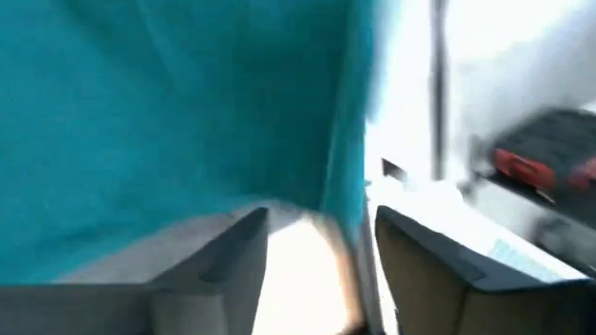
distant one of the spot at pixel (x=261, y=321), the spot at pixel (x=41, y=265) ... spot at pixel (x=261, y=321)
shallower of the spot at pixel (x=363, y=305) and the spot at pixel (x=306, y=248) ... spot at pixel (x=306, y=248)
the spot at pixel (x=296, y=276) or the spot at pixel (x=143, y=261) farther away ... spot at pixel (x=296, y=276)
